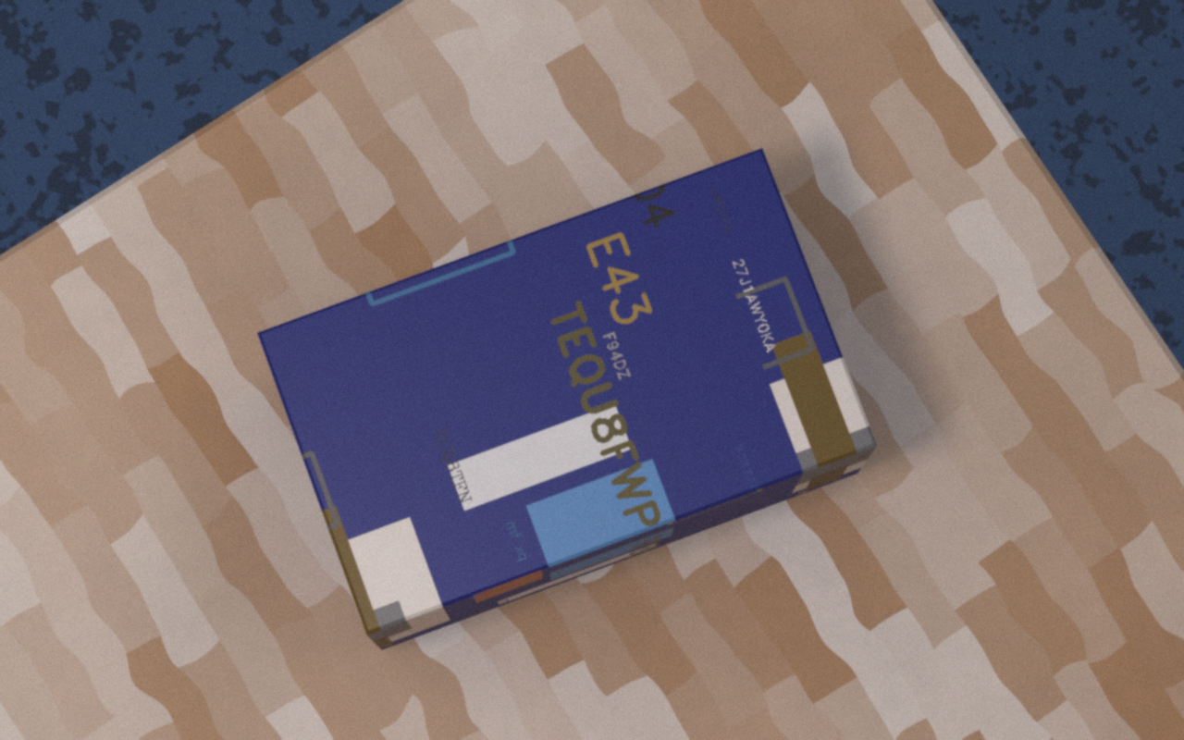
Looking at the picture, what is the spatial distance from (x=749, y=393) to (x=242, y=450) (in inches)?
5.50

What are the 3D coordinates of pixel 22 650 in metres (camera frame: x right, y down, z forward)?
(-0.142, 0.070, 0.873)

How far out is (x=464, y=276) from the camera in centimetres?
82.3

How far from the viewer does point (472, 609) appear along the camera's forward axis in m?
0.851

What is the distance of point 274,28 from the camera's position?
1752 mm

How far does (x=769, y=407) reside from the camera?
2.687 feet

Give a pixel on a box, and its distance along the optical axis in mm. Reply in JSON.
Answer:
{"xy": [568, 400], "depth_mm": 819}

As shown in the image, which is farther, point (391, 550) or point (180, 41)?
point (180, 41)

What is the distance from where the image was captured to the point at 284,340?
82.1 cm

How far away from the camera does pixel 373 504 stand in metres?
0.816

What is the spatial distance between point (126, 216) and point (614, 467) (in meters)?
0.156

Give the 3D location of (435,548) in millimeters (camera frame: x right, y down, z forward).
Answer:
(-36, 42, 814)

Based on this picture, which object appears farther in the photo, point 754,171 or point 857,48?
point 857,48

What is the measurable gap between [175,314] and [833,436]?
17.8cm

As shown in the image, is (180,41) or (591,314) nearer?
(591,314)

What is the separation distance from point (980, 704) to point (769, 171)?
0.148 metres

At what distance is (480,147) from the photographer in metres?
0.891

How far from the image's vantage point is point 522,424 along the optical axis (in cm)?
81.8
